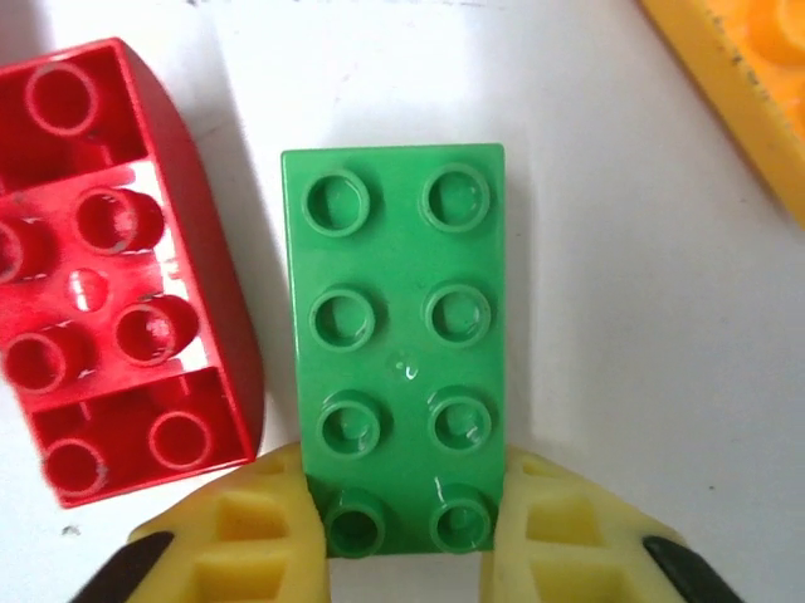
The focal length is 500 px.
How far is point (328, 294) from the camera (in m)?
0.07
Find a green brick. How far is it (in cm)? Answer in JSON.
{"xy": [395, 226], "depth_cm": 7.0}
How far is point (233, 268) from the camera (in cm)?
8.7
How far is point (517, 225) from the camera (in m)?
0.09
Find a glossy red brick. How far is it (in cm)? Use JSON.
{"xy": [132, 367], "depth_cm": 7.3}
